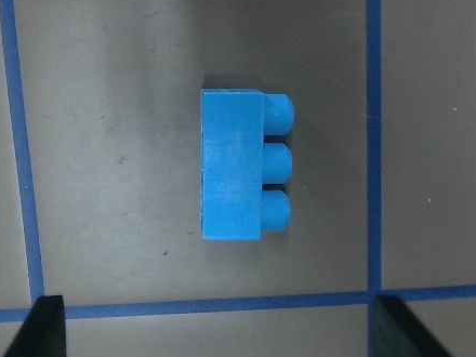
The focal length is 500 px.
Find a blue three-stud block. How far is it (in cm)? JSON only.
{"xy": [240, 162], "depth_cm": 31.4}
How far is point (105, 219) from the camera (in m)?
0.35
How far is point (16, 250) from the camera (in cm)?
35.5
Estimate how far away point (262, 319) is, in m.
0.36
